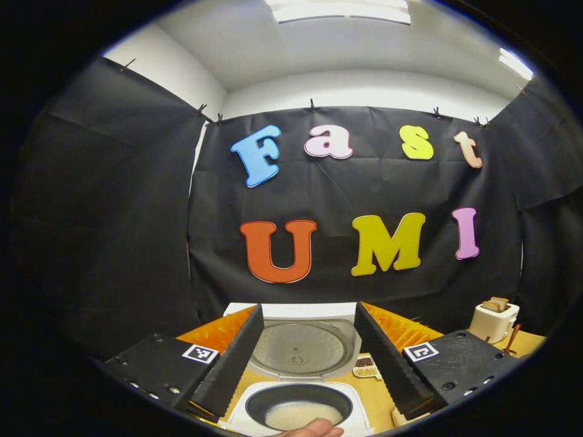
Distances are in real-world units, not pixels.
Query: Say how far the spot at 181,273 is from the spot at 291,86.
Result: 1.834 meters
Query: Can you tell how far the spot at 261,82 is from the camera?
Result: 1.561 meters
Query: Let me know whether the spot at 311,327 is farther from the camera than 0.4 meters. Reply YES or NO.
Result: NO
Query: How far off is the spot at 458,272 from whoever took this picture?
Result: 0.678 meters
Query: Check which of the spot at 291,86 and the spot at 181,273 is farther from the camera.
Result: the spot at 291,86
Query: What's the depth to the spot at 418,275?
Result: 0.721 meters
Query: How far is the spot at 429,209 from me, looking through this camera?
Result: 0.743 meters
